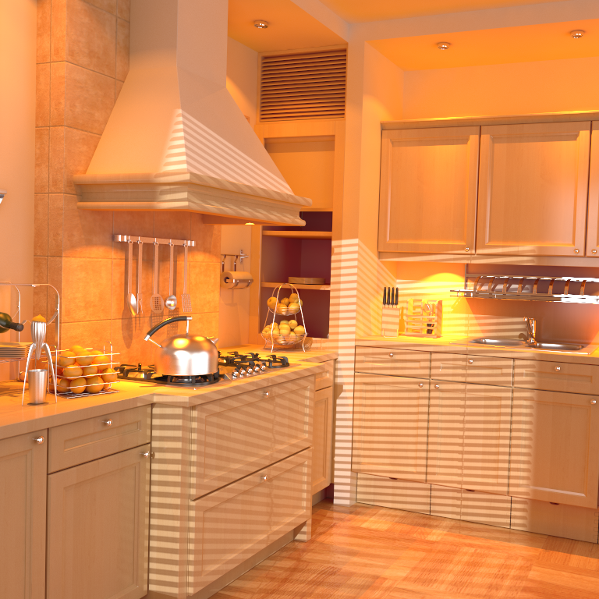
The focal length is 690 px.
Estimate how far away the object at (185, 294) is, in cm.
327.6
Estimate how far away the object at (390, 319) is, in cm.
407.5
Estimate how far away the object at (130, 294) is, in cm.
294.0
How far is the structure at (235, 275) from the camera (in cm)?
386.0
